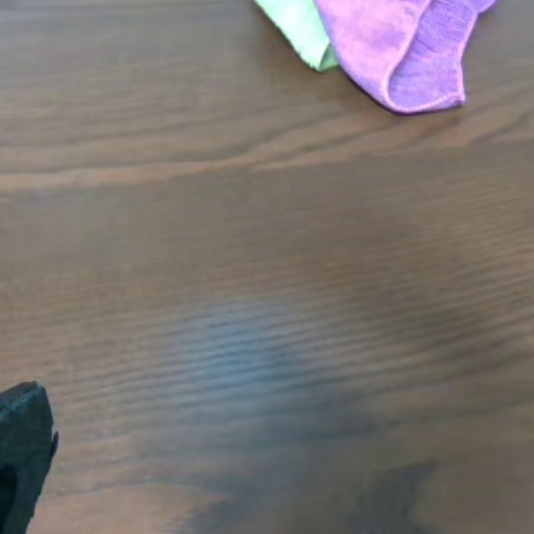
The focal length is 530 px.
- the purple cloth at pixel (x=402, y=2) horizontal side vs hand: right
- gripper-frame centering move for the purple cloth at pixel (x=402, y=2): 0.069 metres to the right; 0.071 metres up
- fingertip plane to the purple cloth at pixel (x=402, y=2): 0.342 metres
